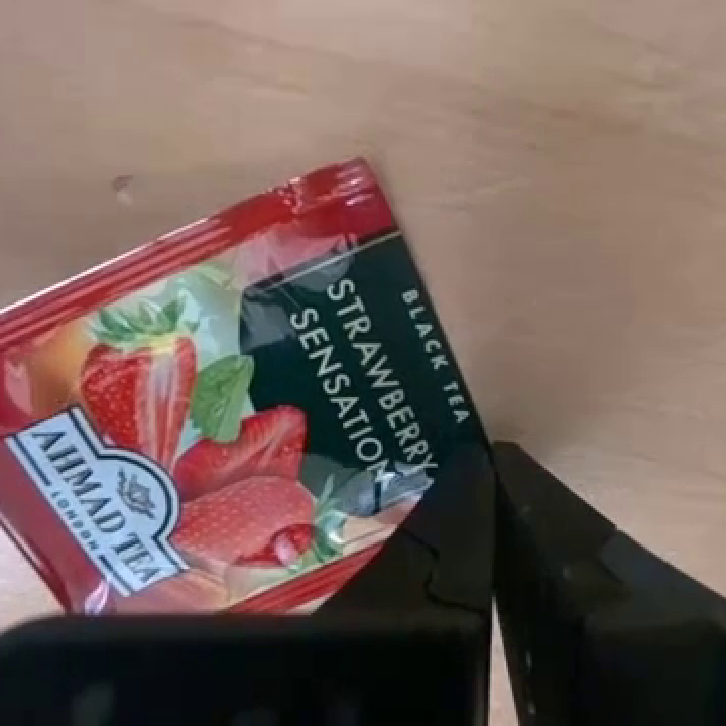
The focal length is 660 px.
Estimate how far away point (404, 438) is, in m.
0.100
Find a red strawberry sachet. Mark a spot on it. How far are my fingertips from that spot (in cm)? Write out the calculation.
Where the fingertips would meet: at (501, 471), depth ≈ 10.9 cm
Red strawberry sachet: at (200, 416), depth ≈ 9.9 cm
Forward = object depth - fingertip depth = 9.9 - 10.9 = -1.0 cm
Right of the fingertips ≈ -4.6 cm
Down from the fingertips ≈ -1.0 cm
Total distance = √(forward² + right² + down²) = √((-1.0)² + (-4.6)² + (-1.0)²) = 4.8 cm
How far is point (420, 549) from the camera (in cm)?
6.8
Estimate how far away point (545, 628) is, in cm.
7.3
